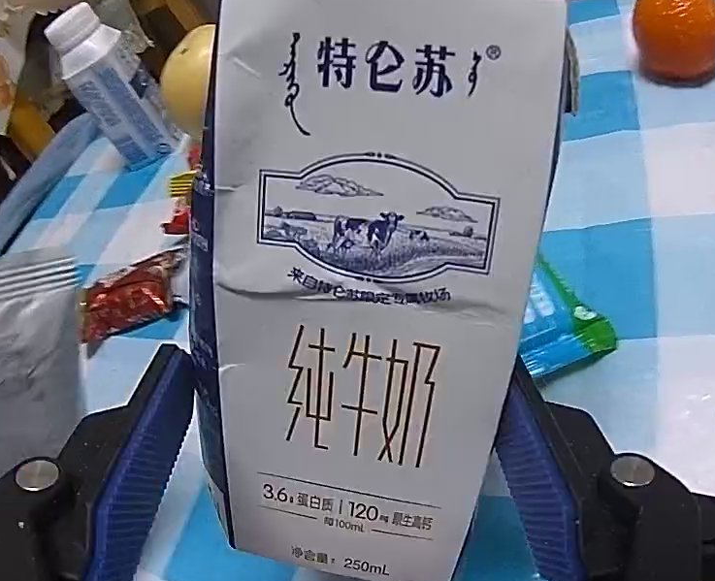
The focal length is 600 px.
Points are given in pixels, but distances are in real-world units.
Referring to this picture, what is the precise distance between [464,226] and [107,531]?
7.0cm

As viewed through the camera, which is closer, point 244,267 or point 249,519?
point 244,267

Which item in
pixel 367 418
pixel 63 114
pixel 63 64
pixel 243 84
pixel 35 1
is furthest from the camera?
pixel 63 114

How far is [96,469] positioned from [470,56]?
0.281 feet

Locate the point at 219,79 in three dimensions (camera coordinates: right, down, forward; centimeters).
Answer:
(-2.2, -3.3, 8.9)

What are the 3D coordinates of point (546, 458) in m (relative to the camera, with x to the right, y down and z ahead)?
(0.030, 0.027, 0.090)

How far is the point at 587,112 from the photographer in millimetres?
273

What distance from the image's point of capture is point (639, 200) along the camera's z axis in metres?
0.227

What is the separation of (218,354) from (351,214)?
0.038 meters

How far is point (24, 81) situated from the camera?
128.5 cm

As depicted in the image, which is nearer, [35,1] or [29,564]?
[29,564]

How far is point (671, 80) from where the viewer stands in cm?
26.0

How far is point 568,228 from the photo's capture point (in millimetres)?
235

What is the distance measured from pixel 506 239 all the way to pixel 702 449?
0.121m

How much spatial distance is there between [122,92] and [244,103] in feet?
1.197

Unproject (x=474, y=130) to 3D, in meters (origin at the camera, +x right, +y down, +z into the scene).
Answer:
(0.018, -0.024, 0.086)

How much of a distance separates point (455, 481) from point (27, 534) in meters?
0.080

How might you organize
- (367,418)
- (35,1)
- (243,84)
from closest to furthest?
(243,84), (367,418), (35,1)

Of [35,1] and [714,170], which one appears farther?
[35,1]

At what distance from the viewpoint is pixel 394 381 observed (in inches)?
4.12

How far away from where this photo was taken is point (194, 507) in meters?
0.223

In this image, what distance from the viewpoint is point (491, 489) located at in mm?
183

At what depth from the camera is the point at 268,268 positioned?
0.099 metres
